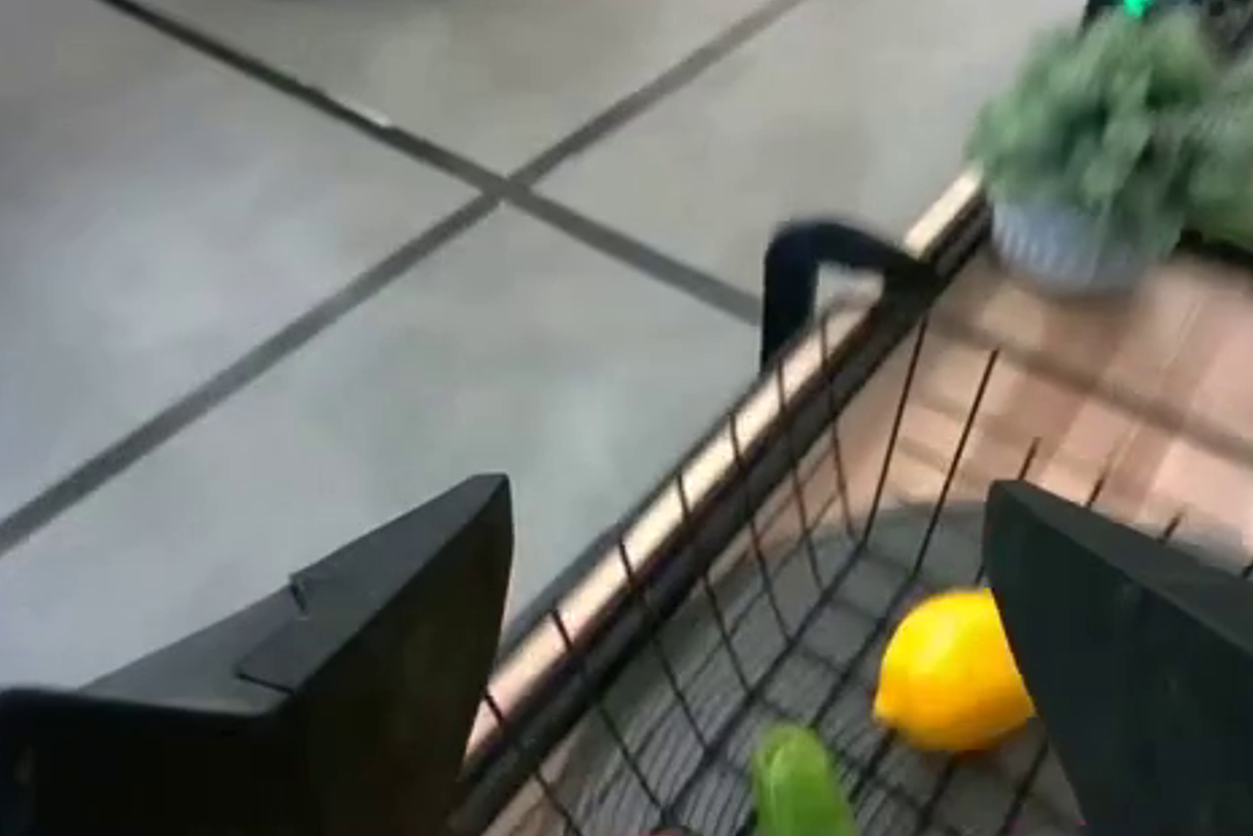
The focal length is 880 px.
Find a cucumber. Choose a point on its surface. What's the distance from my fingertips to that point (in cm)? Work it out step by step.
Where the fingertips would meet: pixel (768, 522), depth ≈ 11.0 cm
Cucumber: pixel (785, 756), depth ≈ 29.6 cm
Ahead = object depth - fingertip depth = 29.6 - 11.0 = 18.6 cm
Right of the fingertips ≈ 2.3 cm
Down from the fingertips ≈ 11.3 cm
Straight-line distance = √(ahead² + right² + down²) = √(18.6² + 2.3² + 11.3²) = 21.9 cm
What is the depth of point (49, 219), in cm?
207.1
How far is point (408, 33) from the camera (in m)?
2.643
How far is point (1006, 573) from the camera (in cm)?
10.1
